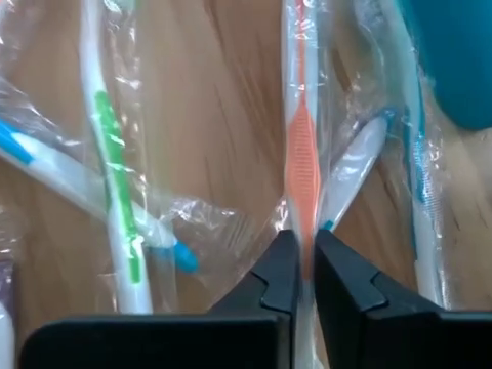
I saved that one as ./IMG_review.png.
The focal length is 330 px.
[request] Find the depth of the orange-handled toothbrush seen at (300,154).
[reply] 11.7 cm
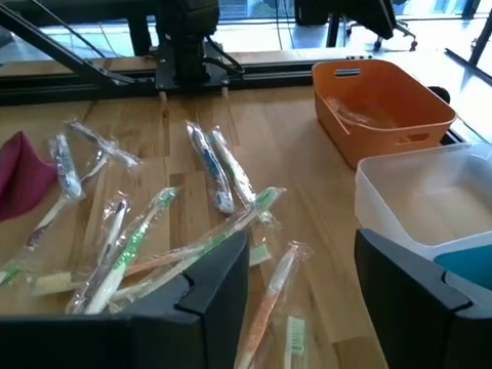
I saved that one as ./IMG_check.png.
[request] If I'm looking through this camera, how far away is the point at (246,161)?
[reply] 45.3 cm
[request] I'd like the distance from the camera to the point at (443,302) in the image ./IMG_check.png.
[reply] 5.9 cm
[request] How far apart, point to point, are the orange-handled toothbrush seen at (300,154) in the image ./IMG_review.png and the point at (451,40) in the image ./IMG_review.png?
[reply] 7.6 cm
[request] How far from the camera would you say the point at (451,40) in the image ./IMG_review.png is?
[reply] 12.2 cm
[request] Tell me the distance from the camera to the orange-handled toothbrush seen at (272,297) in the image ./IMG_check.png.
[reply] 30.0 cm
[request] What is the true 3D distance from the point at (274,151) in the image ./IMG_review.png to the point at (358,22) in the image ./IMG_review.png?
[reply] 7.0 cm
